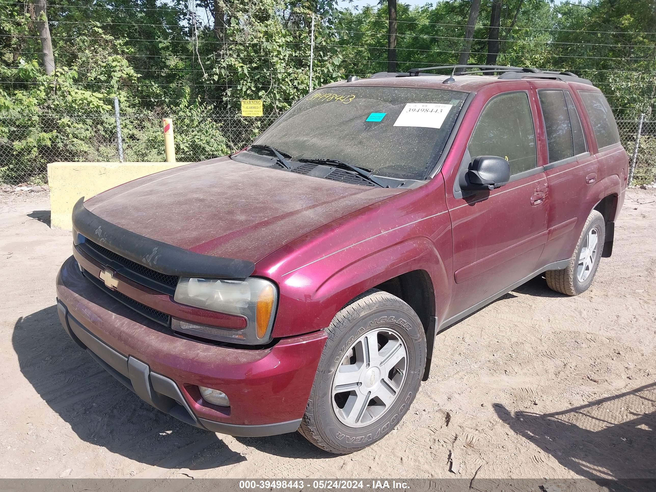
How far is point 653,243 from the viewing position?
21.9 ft

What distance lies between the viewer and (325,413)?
2.43 metres

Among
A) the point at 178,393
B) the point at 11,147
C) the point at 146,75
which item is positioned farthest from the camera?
the point at 146,75

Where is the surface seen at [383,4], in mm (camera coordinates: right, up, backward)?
(2942, 12832, -26828)

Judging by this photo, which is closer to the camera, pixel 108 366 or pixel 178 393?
pixel 178 393

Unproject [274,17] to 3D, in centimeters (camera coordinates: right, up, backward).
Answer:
(-124, 529, -1171)

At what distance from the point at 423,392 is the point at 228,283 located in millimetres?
1744

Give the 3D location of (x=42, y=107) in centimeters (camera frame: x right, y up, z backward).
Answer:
(-595, 288, -1053)

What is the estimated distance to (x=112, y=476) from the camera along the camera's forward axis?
2539mm

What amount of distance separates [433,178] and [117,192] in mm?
2007

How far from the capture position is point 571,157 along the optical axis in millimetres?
4090

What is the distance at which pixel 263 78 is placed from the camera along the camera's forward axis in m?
11.3

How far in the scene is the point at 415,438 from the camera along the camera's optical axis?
289cm

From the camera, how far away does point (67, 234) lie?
21.1 feet

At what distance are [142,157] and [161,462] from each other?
9.21 m

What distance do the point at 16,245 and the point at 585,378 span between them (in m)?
6.06

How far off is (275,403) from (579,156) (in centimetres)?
337

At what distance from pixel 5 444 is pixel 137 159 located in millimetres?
8870

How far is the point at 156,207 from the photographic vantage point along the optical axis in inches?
111

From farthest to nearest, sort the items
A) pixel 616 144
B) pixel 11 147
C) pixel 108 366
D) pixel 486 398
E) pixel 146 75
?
pixel 146 75
pixel 11 147
pixel 616 144
pixel 486 398
pixel 108 366

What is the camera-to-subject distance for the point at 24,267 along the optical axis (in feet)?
17.3

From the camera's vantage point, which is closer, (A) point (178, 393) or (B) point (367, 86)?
(A) point (178, 393)
